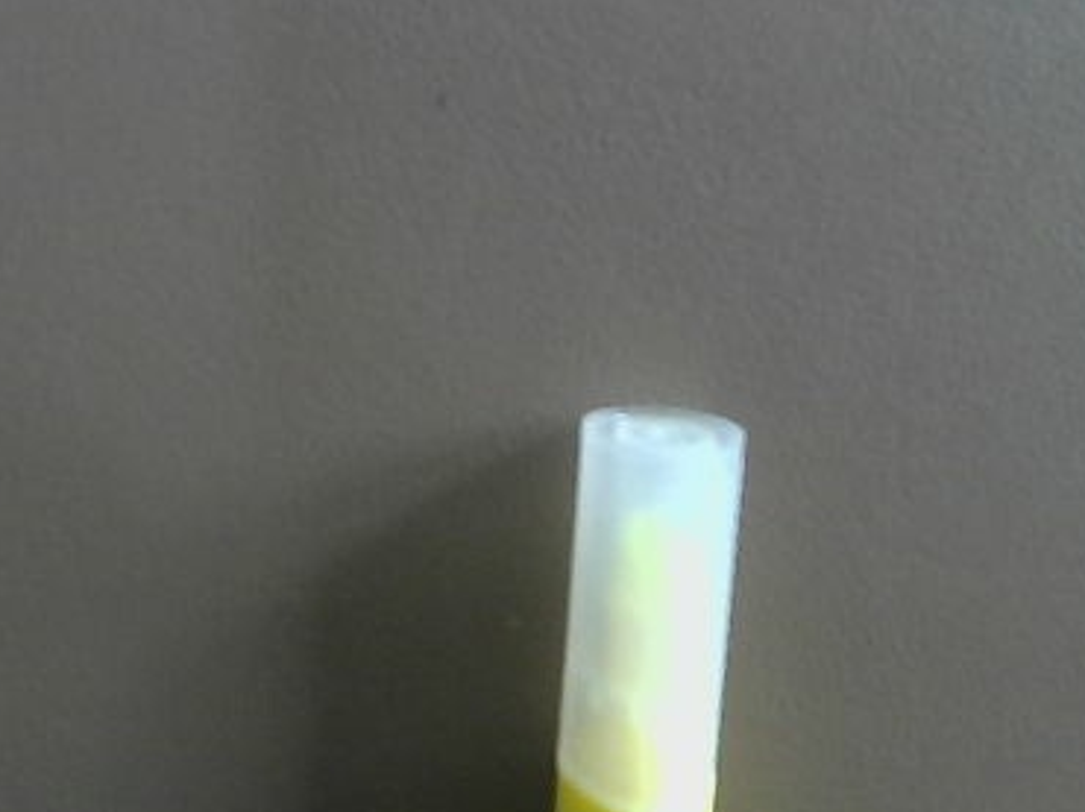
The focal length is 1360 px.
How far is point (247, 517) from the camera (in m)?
0.14
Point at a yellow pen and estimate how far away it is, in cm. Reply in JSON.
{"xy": [661, 467], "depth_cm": 12.6}
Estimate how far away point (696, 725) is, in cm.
12.9
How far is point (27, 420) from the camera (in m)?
0.13
